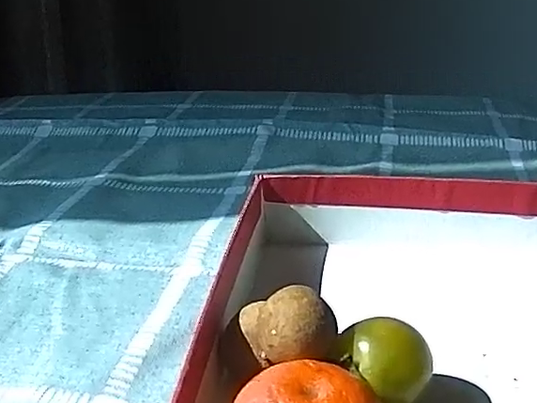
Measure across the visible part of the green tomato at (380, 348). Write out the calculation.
Actual span ≈ 3.0 cm
Edges: (355, 323), (423, 392)
Span in pixels = √((423 − 355)² + (392 − 323)²) = 97 px
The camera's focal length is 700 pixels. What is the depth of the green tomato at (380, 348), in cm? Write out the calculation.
Depth = focal length × actual span ÷ span in pixels = 700 × 3.0 ÷ 97 = 21.6 cm
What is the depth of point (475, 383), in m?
0.24
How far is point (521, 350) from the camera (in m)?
0.26
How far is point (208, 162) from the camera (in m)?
0.46
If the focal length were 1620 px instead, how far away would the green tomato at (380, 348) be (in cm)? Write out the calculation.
Depth = focal length × actual span ÷ span in pixels = 1620 × 3.0 ÷ 97 = 50.1 cm
